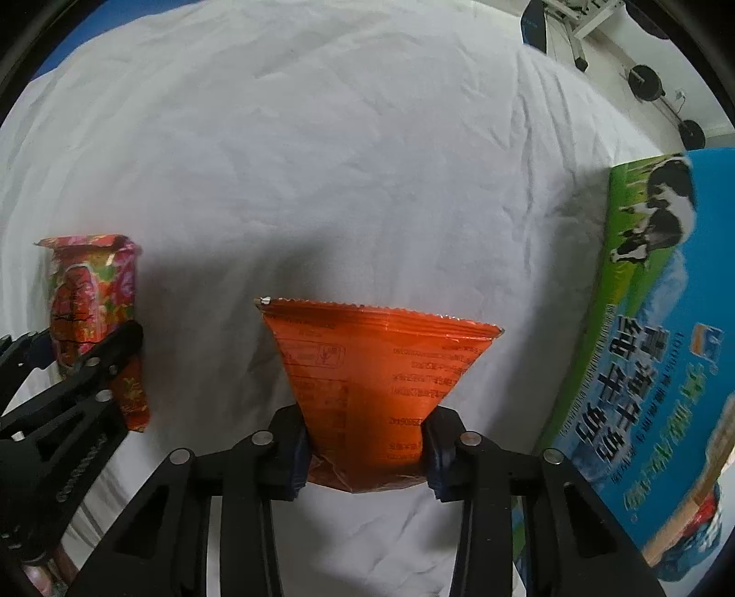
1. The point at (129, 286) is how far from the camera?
approximately 14.2 centimetres
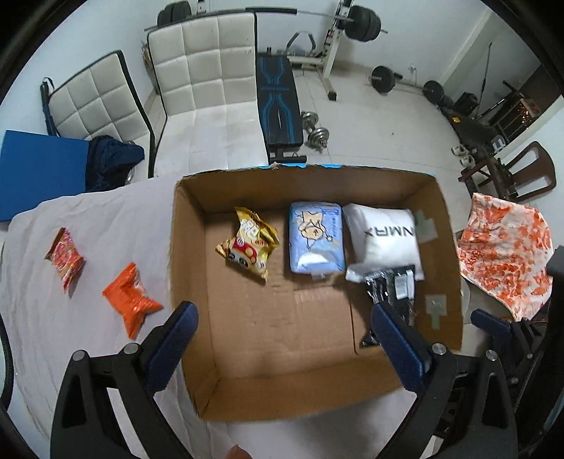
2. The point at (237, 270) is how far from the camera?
approximately 29.2 centimetres
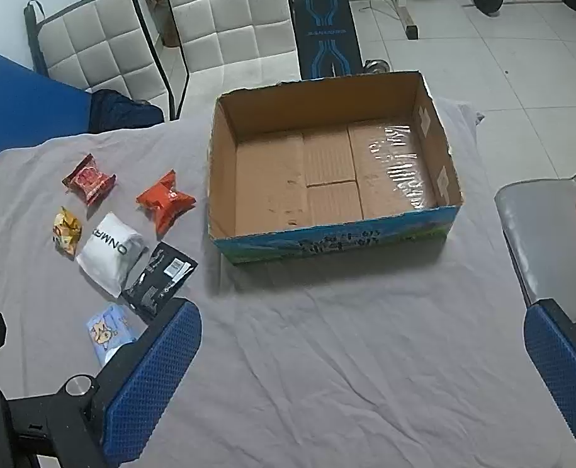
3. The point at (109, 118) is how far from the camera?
approximately 112.3 centimetres
